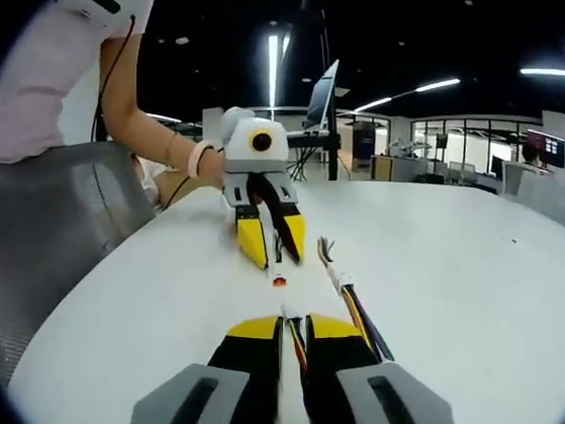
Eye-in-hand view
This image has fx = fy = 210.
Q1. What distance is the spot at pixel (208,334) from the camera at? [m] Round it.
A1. Roughly 0.11 m from the viewpoint.

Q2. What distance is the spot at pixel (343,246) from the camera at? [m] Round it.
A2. Roughly 0.23 m from the viewpoint.

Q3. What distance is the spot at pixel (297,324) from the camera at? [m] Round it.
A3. Roughly 0.12 m from the viewpoint.

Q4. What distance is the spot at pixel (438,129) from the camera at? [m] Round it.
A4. Roughly 4.55 m from the viewpoint.

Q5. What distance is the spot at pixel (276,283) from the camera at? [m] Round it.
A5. Roughly 0.17 m from the viewpoint.

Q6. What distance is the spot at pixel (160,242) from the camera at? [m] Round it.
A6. Roughly 0.24 m from the viewpoint.

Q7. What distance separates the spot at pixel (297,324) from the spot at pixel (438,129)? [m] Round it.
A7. Looks like 6.68 m.

